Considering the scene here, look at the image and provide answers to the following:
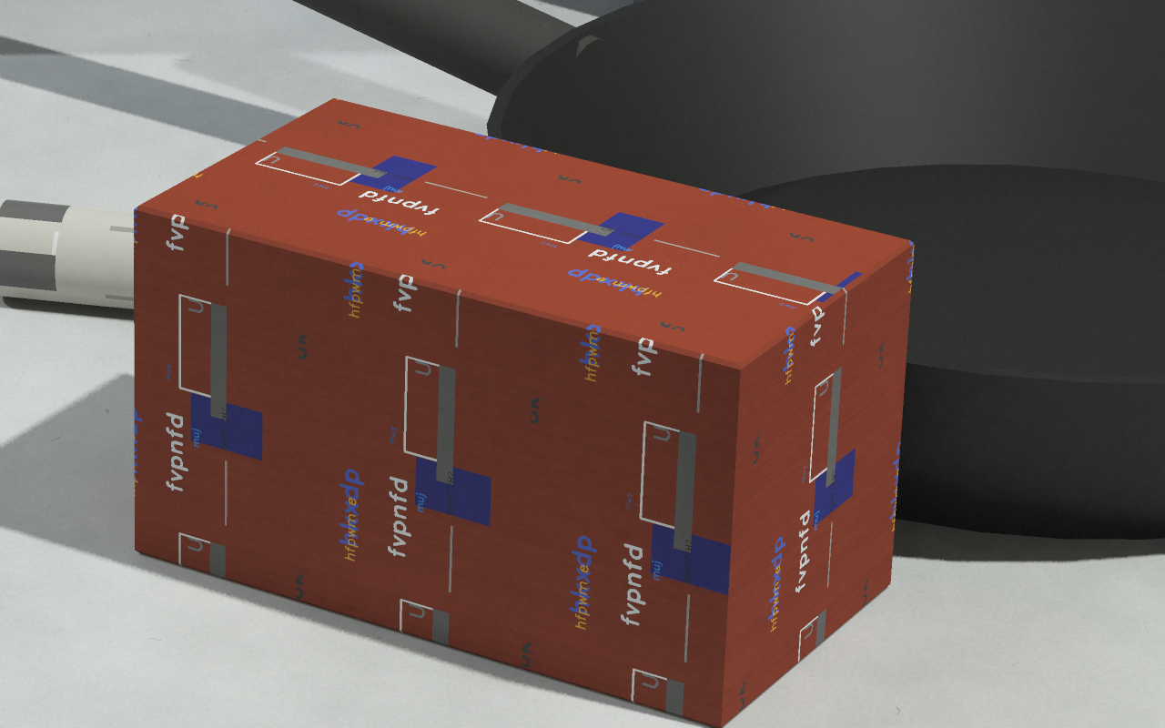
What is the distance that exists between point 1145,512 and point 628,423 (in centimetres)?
13.4

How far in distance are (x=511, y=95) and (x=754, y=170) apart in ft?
0.282

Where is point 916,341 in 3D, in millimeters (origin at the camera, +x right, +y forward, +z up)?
(72, 1023, 5)

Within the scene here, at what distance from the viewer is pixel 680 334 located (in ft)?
2.793

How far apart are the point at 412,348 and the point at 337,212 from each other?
3.7cm

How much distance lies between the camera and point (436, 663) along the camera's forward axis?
0.890 m

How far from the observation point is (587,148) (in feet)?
3.475

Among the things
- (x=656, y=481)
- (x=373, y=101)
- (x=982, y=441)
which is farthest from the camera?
(x=373, y=101)

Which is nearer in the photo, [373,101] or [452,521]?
[452,521]

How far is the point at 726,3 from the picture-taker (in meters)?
1.102

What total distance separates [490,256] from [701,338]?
5.1 centimetres

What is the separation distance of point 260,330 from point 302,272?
0.66 inches

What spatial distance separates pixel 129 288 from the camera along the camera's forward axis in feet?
3.355

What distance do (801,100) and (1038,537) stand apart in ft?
0.626

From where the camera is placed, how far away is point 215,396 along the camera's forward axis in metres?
0.903

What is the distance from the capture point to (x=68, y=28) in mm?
1190

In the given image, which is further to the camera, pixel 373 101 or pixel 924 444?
pixel 373 101

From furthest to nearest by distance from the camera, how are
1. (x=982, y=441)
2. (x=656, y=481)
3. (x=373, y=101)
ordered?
(x=373, y=101) → (x=982, y=441) → (x=656, y=481)

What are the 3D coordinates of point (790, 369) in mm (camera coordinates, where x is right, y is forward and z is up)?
(37, 859, -1)

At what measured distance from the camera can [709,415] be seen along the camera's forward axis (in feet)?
2.779

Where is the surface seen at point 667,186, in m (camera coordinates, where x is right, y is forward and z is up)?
(0.016, 0.915, 0.034)

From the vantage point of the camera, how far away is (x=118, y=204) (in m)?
1.087
